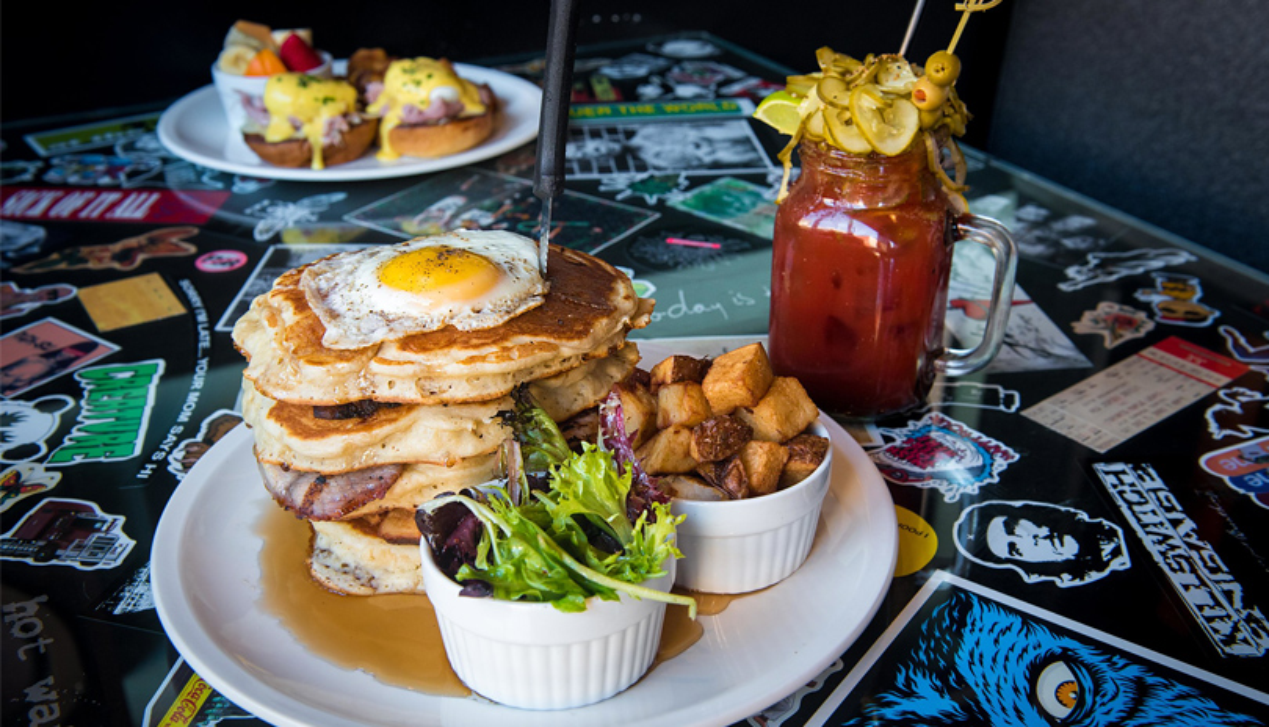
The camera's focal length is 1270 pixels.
sensor-to-white dinner plate seen at x=231, y=151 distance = 0.897 m
the glass mason jar mug width, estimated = 0.112 m
farther of the fried egg and the glass mason jar mug = the glass mason jar mug
the white ramekin seen at x=545, y=644-the ramekin of roasted potato seen at x=732, y=466 closer to camera = the white ramekin
real length of the white dinner plate seen at x=231, y=151 = 0.272 m
distance from camera to the pancake seen at x=447, y=350 = 0.441 m
